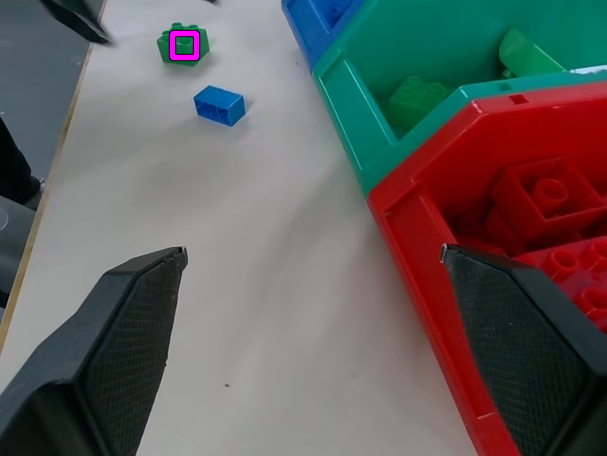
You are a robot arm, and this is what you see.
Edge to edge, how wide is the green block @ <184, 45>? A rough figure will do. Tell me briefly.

To fit around the green block @ <184, 45>, the fingers should spread 43 mm.

